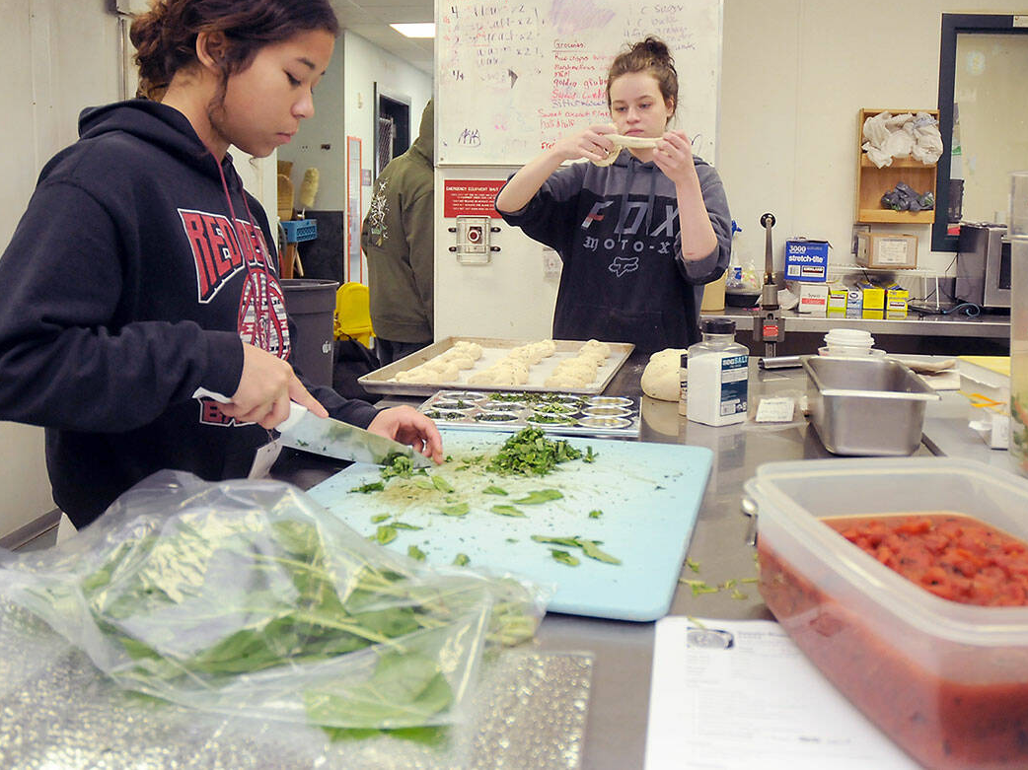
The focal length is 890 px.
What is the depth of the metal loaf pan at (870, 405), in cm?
160.9
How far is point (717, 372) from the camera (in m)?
1.94
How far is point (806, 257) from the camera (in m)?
4.46
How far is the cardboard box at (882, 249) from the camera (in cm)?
454.7
